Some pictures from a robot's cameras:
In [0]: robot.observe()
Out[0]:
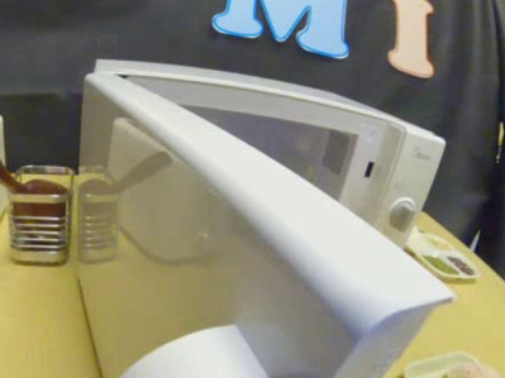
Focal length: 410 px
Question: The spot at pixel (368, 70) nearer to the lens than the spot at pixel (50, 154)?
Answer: No.

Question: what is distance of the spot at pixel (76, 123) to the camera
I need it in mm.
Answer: 784

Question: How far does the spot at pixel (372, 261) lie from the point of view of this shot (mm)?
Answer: 90

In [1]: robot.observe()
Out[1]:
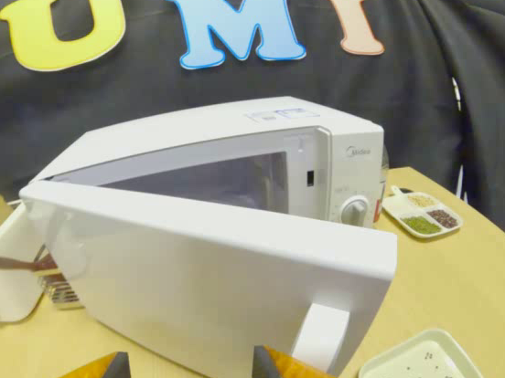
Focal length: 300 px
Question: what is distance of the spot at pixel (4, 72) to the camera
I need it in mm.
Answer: 507

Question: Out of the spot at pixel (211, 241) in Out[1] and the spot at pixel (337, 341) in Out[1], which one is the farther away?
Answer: spot at pixel (211, 241) in Out[1]

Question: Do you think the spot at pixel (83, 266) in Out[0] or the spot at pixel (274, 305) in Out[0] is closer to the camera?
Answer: spot at pixel (274, 305) in Out[0]

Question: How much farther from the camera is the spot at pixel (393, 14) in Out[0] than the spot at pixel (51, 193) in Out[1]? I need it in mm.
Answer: 780

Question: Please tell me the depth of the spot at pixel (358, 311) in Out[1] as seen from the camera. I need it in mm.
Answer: 138

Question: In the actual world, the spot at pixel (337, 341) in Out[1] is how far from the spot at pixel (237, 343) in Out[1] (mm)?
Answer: 109

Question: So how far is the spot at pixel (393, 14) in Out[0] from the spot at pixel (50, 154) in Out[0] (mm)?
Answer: 1013

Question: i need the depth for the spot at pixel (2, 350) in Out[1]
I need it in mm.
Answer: 274

